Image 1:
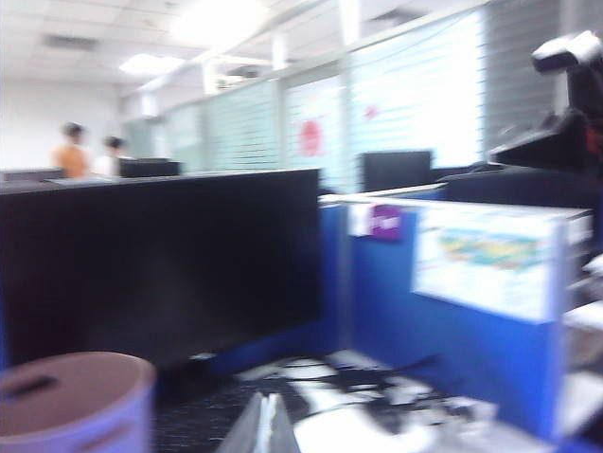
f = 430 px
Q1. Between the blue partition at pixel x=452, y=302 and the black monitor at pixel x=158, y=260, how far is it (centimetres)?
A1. 64.5 cm

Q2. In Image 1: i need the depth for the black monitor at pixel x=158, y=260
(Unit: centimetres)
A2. 77.7 cm

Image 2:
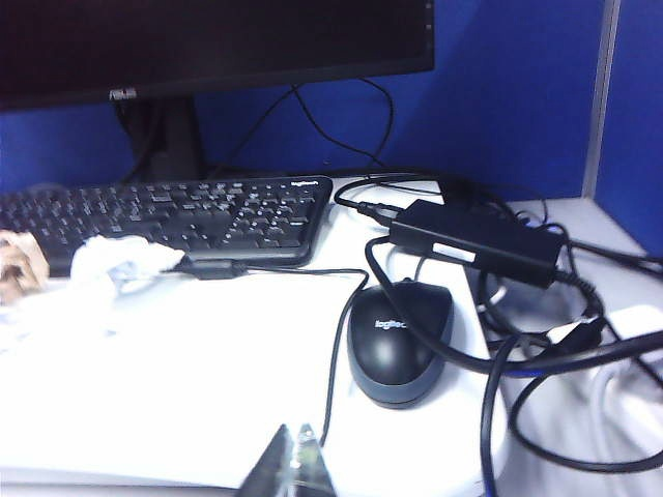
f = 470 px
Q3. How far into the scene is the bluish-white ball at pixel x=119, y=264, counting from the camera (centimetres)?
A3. 38.1 cm

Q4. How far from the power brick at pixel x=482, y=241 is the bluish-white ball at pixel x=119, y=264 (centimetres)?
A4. 29.0 cm

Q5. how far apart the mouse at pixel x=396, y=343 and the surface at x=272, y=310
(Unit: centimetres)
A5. 12.5 cm

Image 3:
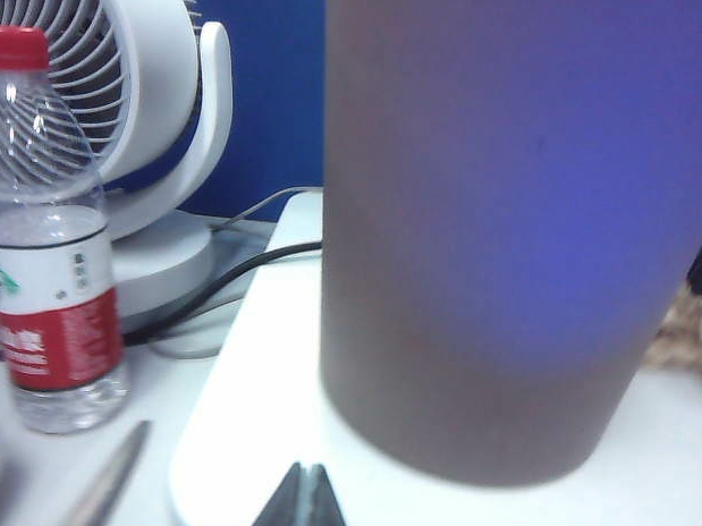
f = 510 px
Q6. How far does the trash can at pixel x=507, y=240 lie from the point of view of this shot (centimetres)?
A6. 18.9 cm

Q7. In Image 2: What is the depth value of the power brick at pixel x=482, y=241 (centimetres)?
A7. 37.1 cm

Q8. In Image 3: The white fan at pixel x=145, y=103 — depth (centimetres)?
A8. 34.3 cm

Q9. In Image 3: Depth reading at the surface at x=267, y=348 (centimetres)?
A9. 31.7 cm

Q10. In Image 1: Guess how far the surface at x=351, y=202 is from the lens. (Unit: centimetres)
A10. 122.7 cm

